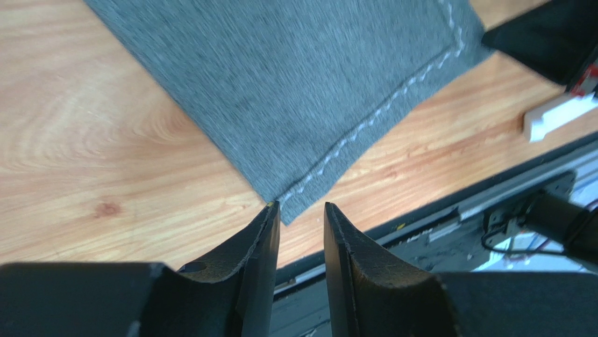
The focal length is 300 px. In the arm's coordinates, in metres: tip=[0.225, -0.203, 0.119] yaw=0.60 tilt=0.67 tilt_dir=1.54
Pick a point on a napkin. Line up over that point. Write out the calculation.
Napkin: at (309, 91)
Going straight down, the gripper lands at: (244, 152)
Gap right in the image ≈ 0.056 m
Gap up in the image ≈ 0.045 m
Image right, in the arm's axes = (cos(yaw), sin(yaw)) = (cos(0.60), sin(0.60)) = (0.825, 0.565)
Image up, in the arm's axes = (-sin(yaw), cos(yaw)) = (-0.565, 0.825)
Move = gap right × image right + gap up × image up = 0.056 × (0.825, 0.565) + 0.045 × (-0.565, 0.825) = (0.021, 0.069) m
Target = tip + move = (0.225, -0.203) + (0.021, 0.069) = (0.246, -0.134) m
Length of the move = √(0.021² + 0.069²) = 0.072 m
Lined up before the move (within 0.02 m)? 0.072 ≥ 0.02, so no
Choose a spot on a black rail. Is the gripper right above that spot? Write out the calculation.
Black rail: at (456, 211)
Going straight down, the gripper lands at: (244, 152)
Gap right in the image ≈ 0.281 m
Gap up in the image ≈ -0.116 m
Image right, in the arm's axes = (cos(yaw), sin(yaw)) = (cos(0.60), sin(0.60)) = (0.825, 0.565)
Image up, in the arm's axes = (-sin(yaw), cos(yaw)) = (-0.565, 0.825)
Move = gap right × image right + gap up × image up = 0.281 × (0.825, 0.565) + (-0.116) × (-0.565, 0.825) = (0.297, 0.063) m
Target = tip + move = (0.225, -0.203) + (0.297, 0.063) = (0.522, -0.140) m
Length of the move = √(0.297² + 0.063²) = 0.304 m
Lined up (within 0.02 m)? 0.304 ≥ 0.02, so no
